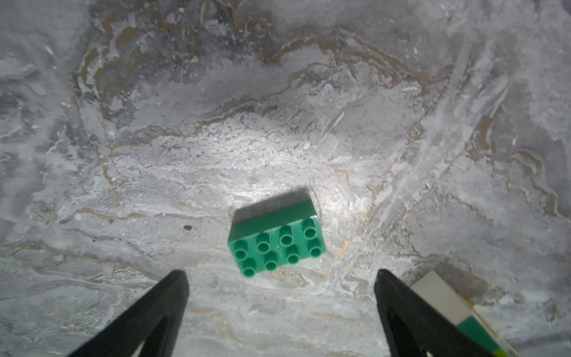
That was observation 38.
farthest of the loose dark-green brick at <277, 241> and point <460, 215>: point <460, 215>
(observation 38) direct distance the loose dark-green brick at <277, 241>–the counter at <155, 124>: 10.5 centimetres
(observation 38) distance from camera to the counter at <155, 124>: 12.3 centimetres
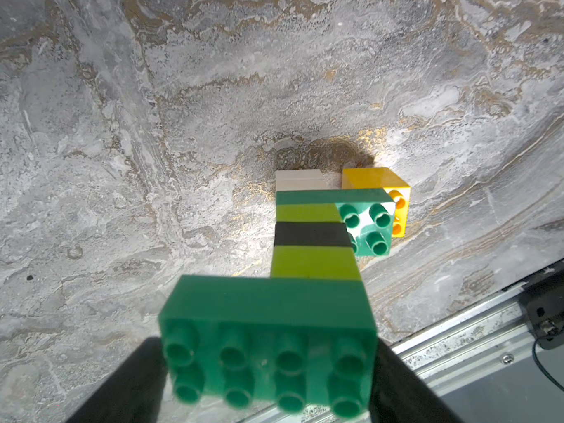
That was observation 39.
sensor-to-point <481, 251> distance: 25.2 centimetres
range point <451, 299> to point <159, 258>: 26.7 centimetres
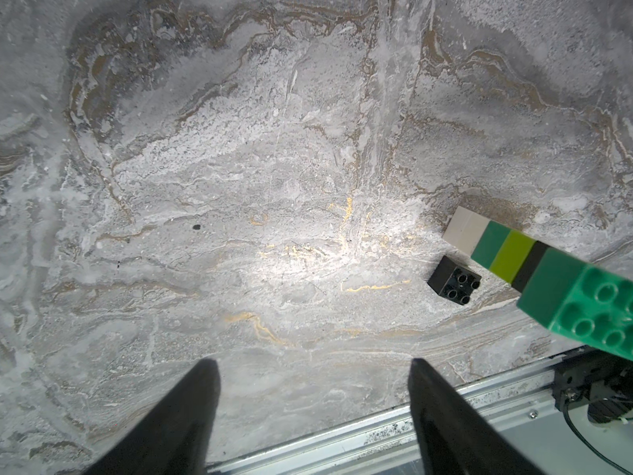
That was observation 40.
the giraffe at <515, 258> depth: 16.6 centimetres
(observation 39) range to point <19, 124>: 17.7 centimetres
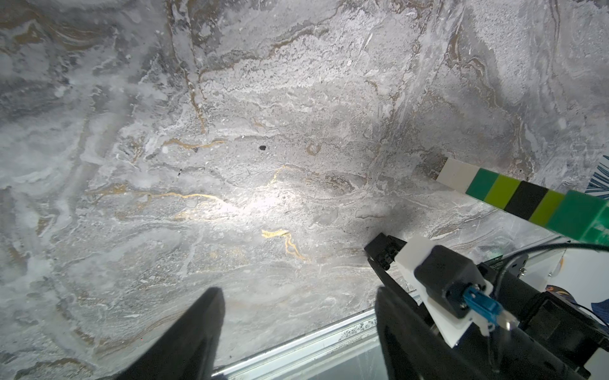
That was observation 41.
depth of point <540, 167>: 35.8 centimetres
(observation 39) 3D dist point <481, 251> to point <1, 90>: 38.0 centimetres
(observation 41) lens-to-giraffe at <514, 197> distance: 20.9 centimetres
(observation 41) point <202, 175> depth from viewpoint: 17.9 centimetres
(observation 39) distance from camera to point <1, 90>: 16.8 centimetres
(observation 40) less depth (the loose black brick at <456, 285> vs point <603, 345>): point <603, 345>
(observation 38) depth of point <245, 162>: 13.5 centimetres
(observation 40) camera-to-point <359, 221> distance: 23.1 centimetres
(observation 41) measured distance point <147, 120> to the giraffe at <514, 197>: 32.9 centimetres
